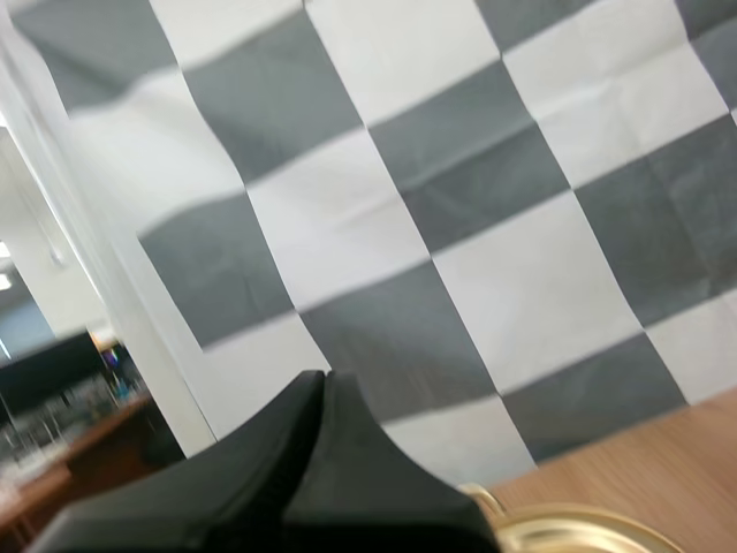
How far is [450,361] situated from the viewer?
0.47 meters

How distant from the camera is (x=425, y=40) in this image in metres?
0.47

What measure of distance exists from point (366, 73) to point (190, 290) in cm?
32.0

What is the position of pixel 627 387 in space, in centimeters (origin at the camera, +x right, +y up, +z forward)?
(24.4, -11.0, 43.4)

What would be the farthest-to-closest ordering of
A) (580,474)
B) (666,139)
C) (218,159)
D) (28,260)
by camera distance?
(28,260) > (218,159) > (666,139) > (580,474)

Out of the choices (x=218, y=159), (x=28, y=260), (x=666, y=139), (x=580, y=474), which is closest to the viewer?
(x=580, y=474)

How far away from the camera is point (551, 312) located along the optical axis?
0.45 metres

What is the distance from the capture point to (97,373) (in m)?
3.58

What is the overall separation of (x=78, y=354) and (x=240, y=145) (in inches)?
151.74

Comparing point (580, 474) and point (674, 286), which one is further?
point (674, 286)

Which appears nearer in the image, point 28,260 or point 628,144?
point 628,144

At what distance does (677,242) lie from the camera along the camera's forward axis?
435 millimetres

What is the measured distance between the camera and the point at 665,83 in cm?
43.1

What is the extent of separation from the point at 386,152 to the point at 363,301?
0.16 m

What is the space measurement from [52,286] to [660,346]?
489.6cm

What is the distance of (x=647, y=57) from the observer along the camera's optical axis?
0.43 meters

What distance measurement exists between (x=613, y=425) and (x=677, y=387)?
7.0cm

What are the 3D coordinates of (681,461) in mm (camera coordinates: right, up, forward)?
(249, -152, 362)

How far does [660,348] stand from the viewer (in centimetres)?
43.3

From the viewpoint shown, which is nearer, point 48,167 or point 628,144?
point 628,144

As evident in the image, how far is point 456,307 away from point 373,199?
14.4 cm

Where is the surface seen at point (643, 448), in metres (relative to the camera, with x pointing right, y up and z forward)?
(0.238, -0.155, 0.396)

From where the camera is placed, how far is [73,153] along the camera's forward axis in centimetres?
52.7
